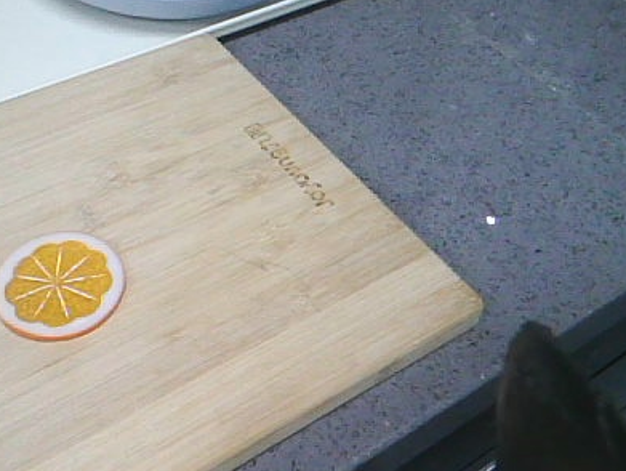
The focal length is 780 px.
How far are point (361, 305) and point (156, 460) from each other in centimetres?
11.2

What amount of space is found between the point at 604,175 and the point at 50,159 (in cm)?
29.1

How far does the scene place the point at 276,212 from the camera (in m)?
0.381

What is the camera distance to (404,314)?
0.349 metres

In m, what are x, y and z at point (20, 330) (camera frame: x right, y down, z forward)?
(-0.123, 0.040, 0.322)

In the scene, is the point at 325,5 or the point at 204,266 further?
the point at 325,5

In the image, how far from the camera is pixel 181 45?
1.514ft

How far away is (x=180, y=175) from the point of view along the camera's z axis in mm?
393

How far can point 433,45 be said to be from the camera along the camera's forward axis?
0.504 meters

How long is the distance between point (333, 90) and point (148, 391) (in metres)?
0.229

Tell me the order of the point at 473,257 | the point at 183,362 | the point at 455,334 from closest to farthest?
1. the point at 183,362
2. the point at 455,334
3. the point at 473,257

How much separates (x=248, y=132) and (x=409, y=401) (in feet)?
0.545

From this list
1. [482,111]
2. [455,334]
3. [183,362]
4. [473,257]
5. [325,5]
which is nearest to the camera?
[183,362]

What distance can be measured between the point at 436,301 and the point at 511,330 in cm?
3.8

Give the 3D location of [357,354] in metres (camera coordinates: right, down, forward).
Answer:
(0.019, 0.050, 0.335)

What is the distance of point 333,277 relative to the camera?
0.358m

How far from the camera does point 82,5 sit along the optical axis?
1.656 feet

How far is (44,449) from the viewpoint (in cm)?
29.3

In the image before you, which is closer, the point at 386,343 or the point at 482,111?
the point at 386,343

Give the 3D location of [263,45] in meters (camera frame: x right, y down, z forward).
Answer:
(-0.031, -0.119, 0.491)

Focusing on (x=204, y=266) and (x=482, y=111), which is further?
(x=482, y=111)

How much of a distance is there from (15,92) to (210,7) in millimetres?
128

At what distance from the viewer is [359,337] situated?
1.116 feet
